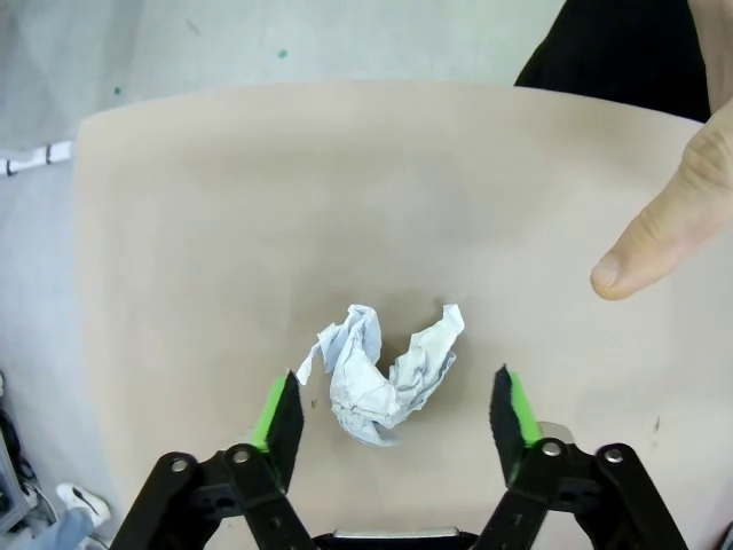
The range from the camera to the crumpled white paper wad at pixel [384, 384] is 14 centimeters.
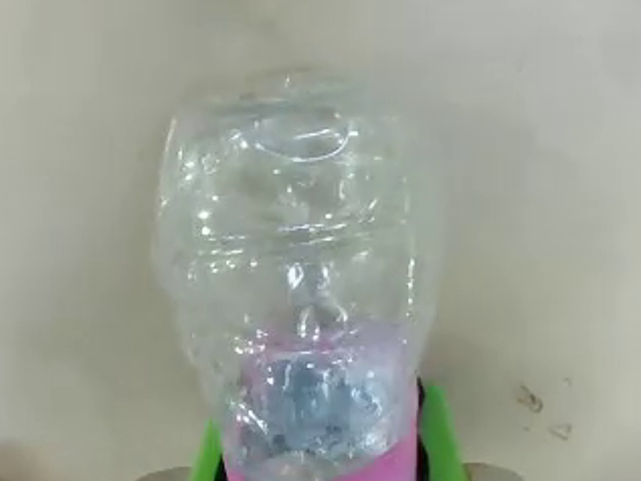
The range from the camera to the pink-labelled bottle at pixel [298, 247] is 11 centimeters.
